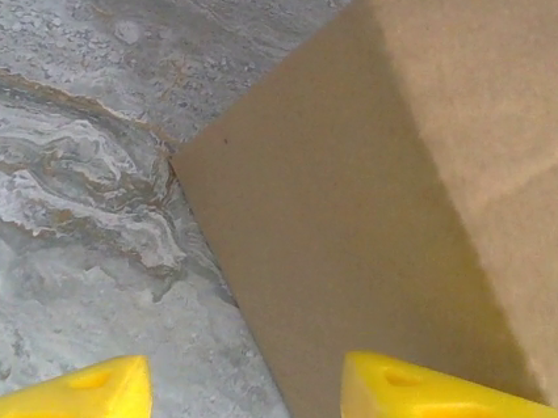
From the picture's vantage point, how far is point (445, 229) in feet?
0.253

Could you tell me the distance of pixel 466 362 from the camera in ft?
0.283

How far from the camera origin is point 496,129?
7.6cm

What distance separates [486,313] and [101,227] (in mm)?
166

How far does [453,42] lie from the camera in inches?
2.92

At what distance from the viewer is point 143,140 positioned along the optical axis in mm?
217

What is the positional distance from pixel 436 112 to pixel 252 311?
0.148 metres

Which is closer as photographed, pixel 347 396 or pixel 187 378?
pixel 347 396

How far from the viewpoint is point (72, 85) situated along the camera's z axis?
20.6 centimetres

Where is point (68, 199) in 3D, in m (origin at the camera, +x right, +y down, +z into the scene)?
(-0.085, -0.004, 0.203)

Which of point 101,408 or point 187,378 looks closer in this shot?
point 101,408

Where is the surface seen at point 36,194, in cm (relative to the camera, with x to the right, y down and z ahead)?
(-9.7, -0.6, 19.8)

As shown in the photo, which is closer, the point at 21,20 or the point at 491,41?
the point at 491,41

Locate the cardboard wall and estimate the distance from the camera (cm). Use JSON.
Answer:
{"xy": [466, 161], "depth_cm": 7.5}

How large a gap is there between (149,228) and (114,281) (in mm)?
26

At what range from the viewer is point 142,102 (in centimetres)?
21.8

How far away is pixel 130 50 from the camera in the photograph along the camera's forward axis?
8.55 inches

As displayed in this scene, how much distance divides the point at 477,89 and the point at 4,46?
0.191 m
